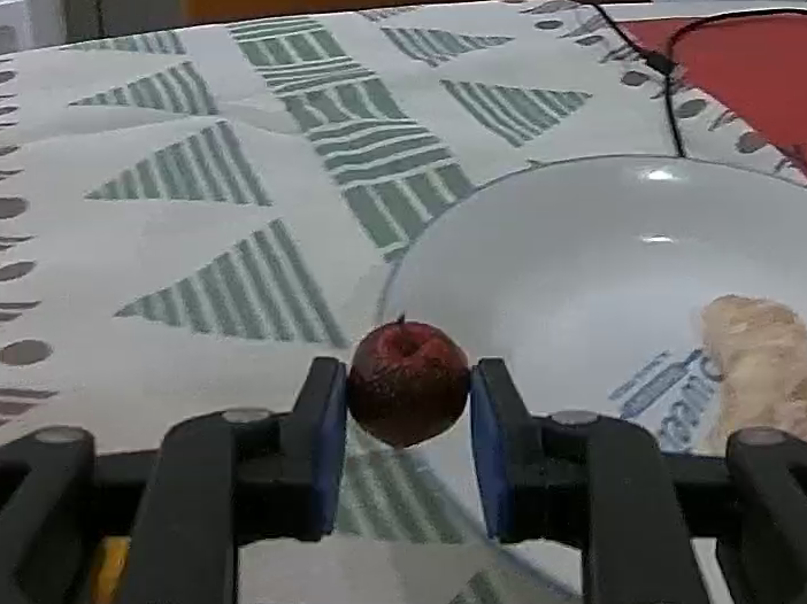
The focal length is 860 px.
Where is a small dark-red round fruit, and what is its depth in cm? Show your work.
Position in the image: (408, 381)
Endpoints: (395, 448), (420, 323)
Size in pixels = sqrt((420 - 395)^2 + (448 - 323)^2) = 127 px
True size: about 2.3 cm
Depth = focal length * true size / size in pixels = 860 * 2.3 / 127 = 15.6 cm
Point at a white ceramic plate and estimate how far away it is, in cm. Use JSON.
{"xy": [653, 261], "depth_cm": 30.6}
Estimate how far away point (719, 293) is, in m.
0.298
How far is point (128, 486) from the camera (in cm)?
8.9
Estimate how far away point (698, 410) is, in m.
0.256
